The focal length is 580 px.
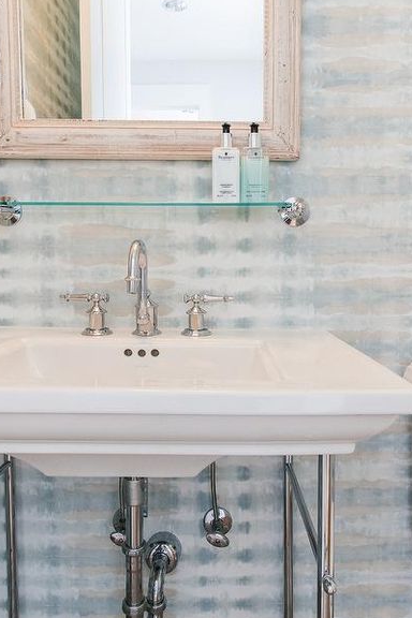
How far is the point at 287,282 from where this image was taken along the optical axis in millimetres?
1298

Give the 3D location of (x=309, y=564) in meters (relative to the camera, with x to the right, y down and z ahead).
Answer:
(0.24, 0.59, 1.34)

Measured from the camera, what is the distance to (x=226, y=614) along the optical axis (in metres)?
1.35

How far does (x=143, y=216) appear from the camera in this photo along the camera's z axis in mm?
1290

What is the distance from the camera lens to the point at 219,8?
1237 mm

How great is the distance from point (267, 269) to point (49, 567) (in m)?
0.84

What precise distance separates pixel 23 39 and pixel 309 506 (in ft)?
4.00

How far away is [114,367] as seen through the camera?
3.71ft

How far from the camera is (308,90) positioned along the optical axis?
1262mm

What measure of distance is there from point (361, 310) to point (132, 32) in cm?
78

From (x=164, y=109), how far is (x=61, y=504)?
909mm

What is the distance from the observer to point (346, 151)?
50.1 inches

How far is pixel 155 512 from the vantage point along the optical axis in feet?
4.40

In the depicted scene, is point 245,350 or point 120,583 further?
point 120,583

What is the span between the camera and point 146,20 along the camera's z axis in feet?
4.08

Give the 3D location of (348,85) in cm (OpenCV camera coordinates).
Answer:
(31, -49, 126)

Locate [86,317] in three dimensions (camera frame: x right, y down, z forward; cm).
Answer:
(-27, 2, 131)

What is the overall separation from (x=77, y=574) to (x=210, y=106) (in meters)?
1.09

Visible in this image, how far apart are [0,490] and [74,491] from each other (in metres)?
0.17
